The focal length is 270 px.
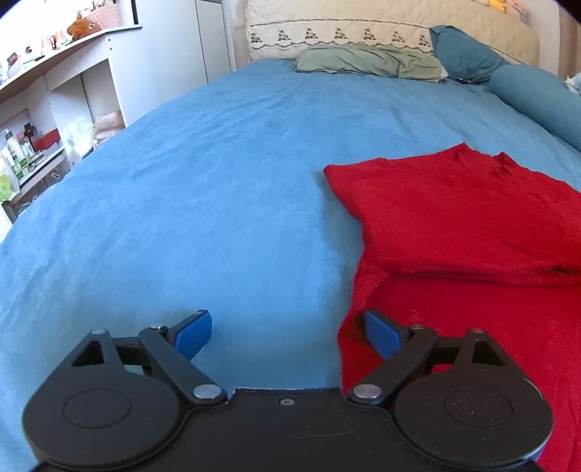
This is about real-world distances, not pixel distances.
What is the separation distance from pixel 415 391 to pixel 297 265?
0.413 feet

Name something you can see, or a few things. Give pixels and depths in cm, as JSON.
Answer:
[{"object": "blue bed sheet", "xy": [203, 189], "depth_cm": 26.1}, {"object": "red knit garment", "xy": [464, 225], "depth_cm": 18.8}, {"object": "green pillow", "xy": [367, 61], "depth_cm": 88.3}]

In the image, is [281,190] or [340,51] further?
[340,51]

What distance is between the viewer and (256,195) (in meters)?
0.243

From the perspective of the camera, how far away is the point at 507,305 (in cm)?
13.3

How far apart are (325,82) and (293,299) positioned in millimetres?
777

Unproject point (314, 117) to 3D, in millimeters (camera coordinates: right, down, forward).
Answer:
(48, -230, 418)

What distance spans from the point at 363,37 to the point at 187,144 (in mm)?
1337

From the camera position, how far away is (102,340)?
0.078m

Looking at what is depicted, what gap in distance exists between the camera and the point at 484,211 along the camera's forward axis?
20.1 centimetres

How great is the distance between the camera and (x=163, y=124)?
1.493 ft

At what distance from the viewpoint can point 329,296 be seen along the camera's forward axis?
158 millimetres

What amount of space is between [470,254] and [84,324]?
277 millimetres

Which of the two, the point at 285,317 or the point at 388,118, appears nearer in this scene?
the point at 285,317

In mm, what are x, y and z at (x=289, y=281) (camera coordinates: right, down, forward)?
(2, 18, 168)

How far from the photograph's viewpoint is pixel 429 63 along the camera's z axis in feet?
2.718

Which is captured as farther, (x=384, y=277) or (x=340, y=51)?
(x=340, y=51)

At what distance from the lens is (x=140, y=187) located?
27.8 centimetres
